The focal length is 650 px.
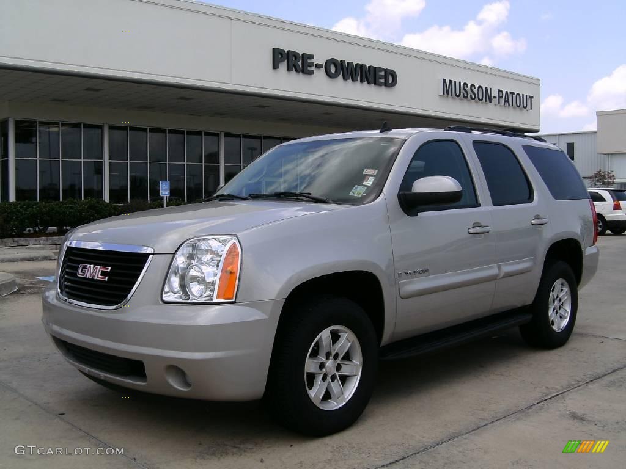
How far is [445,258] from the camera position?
459cm

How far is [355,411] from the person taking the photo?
3.93m

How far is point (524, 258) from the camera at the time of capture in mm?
5391

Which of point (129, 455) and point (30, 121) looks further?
point (30, 121)

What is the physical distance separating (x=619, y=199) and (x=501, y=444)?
2169cm

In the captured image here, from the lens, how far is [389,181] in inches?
173

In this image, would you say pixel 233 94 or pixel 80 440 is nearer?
pixel 80 440

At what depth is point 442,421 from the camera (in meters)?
4.14

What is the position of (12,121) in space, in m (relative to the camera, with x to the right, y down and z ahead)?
(-10.04, -3.79, 21.84)

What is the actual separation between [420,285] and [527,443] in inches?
46.4

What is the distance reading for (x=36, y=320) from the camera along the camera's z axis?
7.31 m

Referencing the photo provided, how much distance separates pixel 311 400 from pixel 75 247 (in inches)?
68.2

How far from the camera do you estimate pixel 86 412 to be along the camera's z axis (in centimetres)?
426

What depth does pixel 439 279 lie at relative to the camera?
14.8ft

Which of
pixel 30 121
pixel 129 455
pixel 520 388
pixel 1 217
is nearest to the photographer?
pixel 129 455

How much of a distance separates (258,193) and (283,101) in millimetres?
19778

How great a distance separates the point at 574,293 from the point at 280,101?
19.2 m

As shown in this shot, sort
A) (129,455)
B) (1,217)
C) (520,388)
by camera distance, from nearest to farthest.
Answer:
(129,455)
(520,388)
(1,217)

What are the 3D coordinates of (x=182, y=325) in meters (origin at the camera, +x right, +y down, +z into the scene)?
(-0.67, 0.46, 3.34)

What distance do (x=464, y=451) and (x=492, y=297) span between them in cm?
169

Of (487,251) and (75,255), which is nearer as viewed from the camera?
(75,255)

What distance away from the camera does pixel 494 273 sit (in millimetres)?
5012

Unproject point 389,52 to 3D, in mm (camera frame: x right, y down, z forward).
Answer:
(3229, -7654, 27516)
